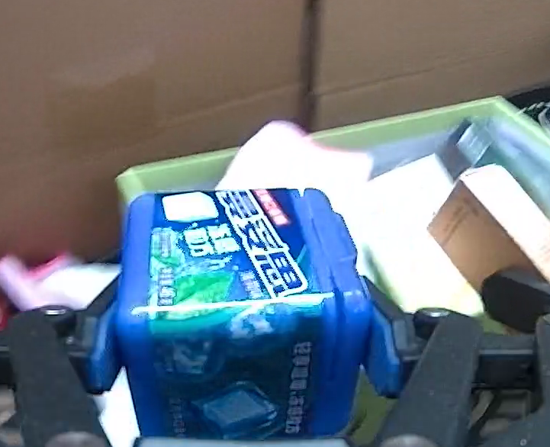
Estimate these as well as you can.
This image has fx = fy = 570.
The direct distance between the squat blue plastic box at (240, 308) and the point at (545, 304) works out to 5 in.
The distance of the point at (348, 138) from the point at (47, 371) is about 12 in.
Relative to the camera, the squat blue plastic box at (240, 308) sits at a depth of 4 in.
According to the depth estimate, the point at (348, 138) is 14 in from the camera.
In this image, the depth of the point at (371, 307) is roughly 5 in.
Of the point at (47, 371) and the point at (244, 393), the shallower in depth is the point at (47, 371).
